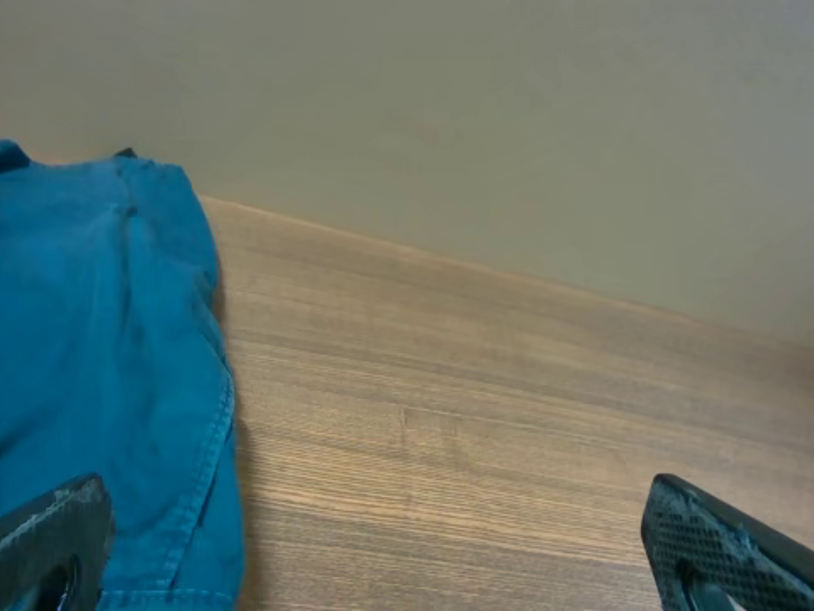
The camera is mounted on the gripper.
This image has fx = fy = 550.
the shorts at (x=9, y=340) less than 0.56 metres from the end effector fingertips
(yes/no) yes
